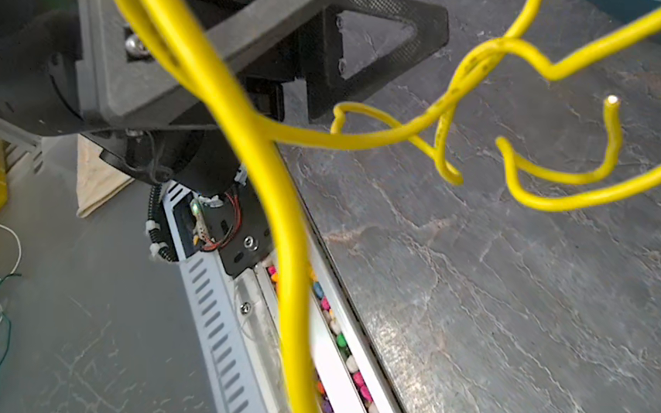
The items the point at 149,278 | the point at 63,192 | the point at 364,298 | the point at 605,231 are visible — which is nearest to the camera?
the point at 605,231

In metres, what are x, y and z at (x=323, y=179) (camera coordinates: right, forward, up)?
(-0.004, 0.440, 0.022)

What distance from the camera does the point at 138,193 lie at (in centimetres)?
56.5

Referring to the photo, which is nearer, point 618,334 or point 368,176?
point 618,334

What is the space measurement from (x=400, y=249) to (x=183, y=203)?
24.6cm

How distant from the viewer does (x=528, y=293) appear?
323 mm

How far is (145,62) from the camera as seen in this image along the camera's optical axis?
0.151m

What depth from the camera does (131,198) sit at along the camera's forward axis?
56.8 centimetres

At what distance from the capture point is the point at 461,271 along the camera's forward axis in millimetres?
351

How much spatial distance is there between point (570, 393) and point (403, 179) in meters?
0.175

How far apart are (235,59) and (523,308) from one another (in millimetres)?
249

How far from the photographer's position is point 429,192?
38.3cm

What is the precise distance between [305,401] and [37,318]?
60.6 centimetres

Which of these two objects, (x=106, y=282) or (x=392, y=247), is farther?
(x=106, y=282)

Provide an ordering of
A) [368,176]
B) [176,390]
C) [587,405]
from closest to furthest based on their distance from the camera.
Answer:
1. [587,405]
2. [368,176]
3. [176,390]

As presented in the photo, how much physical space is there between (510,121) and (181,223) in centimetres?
32.1

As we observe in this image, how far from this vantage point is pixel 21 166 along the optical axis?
2.374ft

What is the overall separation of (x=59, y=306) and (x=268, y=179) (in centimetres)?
58.8

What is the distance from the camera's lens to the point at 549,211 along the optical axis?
0.320 meters

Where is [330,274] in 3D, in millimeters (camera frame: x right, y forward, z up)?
(1, 410, -48)

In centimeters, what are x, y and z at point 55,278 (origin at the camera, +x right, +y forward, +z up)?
(-30.3, 59.2, -7.2)

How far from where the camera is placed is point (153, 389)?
46.3 centimetres
